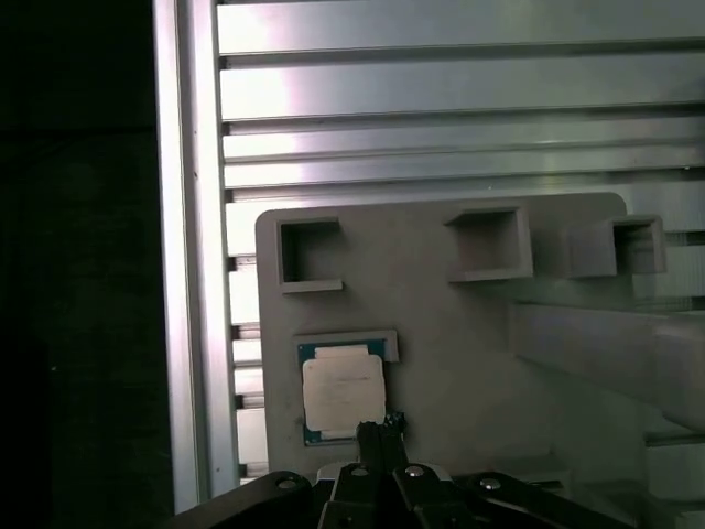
The scene depth at the surface at x=452, y=209 is 253 mm.
Taking depth into account, the surface at x=141, y=54 and the surface at x=128, y=507 are 1121 mm apart.
From the surface at x=592, y=172 to the surface at x=123, y=423 it is 1152 mm.
Between the surface at x=528, y=427 and the surface at x=141, y=54, the more distant from the lens is the surface at x=141, y=54.
